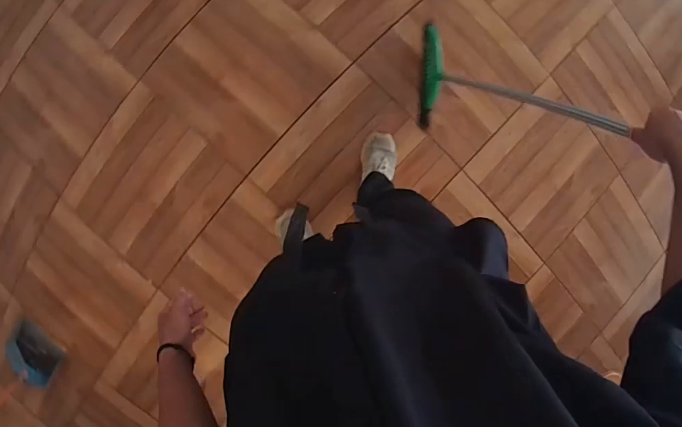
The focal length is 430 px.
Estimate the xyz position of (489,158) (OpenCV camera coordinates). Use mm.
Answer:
(511, -197, 1404)

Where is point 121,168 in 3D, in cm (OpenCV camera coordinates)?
(-74.1, -16.3, 129.0)

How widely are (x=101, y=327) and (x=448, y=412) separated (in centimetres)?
154.4

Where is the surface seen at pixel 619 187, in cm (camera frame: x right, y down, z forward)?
(112.2, -12.8, 145.2)

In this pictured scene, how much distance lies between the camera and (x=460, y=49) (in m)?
1.331

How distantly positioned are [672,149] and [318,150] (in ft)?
3.558

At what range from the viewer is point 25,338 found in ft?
4.362

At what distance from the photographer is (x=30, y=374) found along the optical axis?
1.342 metres

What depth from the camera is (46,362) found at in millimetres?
1350

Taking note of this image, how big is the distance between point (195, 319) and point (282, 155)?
0.750m

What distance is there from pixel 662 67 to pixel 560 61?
608 millimetres

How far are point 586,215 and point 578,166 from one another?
0.210 metres

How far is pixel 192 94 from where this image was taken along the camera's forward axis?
1259 mm

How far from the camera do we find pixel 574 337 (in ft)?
4.905

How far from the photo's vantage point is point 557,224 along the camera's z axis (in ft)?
4.875

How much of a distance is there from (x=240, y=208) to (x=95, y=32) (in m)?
0.820

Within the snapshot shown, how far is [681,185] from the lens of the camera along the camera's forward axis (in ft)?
1.061

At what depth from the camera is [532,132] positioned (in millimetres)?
1394
